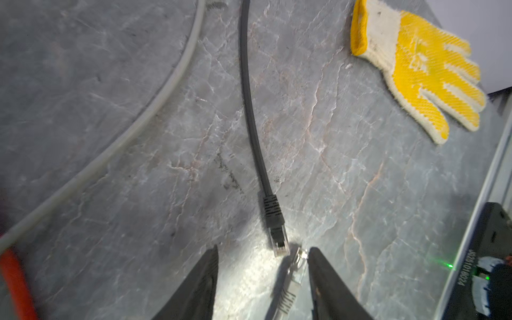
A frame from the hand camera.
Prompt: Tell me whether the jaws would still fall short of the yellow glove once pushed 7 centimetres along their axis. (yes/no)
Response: yes

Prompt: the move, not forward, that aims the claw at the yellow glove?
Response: right by 19.7 centimetres, then up by 9.3 centimetres

